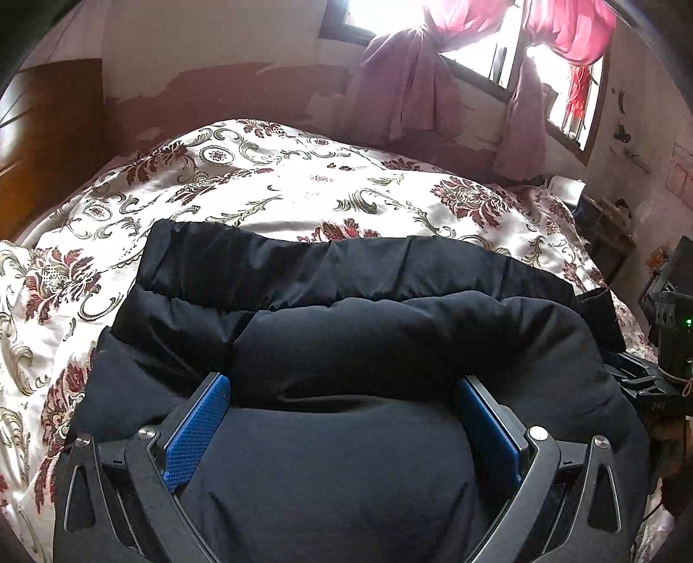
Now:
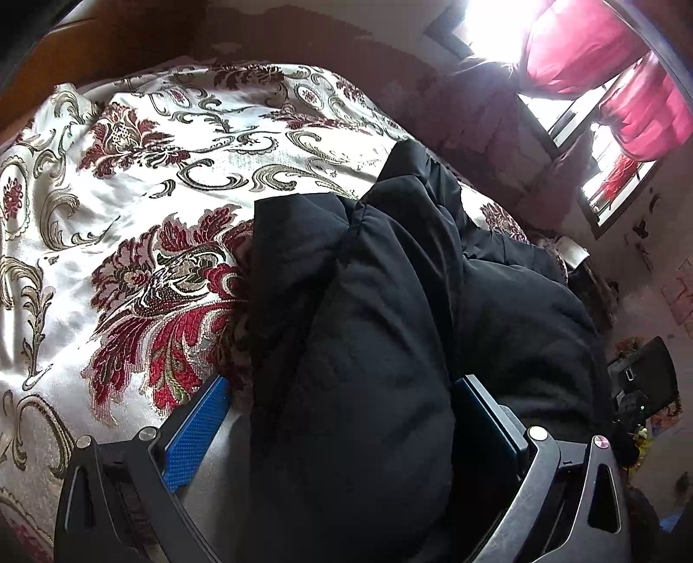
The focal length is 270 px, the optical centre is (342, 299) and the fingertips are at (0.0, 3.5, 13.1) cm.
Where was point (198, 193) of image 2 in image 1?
[89, 325]
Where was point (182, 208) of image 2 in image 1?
[77, 347]
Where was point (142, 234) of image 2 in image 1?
[57, 380]
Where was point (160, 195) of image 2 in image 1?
[67, 336]
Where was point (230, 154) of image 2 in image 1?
[117, 271]
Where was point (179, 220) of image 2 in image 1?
[75, 359]
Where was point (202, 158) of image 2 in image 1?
[97, 283]
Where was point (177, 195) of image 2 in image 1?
[77, 332]
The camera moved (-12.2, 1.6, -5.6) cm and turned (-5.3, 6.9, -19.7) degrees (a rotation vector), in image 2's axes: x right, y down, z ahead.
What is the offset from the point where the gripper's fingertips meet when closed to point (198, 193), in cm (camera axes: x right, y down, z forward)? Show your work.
Match in image 1: (89, 325)
Lens distortion: too large to triangulate
Depth by eye ≈ 18.7 cm
Right of the camera ≈ -11.9 cm
Down from the camera ≈ -8.7 cm
Offset = (right, down, depth) − fingertips = (-11.9, -8.7, 18.7) − (0.0, 3.5, 13.1) = (-11.9, -12.2, 5.6) cm
Is that point where the fingertips would close? no
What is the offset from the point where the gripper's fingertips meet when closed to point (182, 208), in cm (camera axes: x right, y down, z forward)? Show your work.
Match in image 1: (77, 347)
Lens distortion: too large to triangulate
Depth by eye ≈ 17.3 cm
Right of the camera ≈ -12.4 cm
Down from the camera ≈ -7.0 cm
Offset = (right, down, depth) − fingertips = (-12.4, -7.0, 17.3) − (0.0, 3.5, 13.1) = (-12.4, -10.5, 4.2) cm
Is that point where the fingertips would close? no
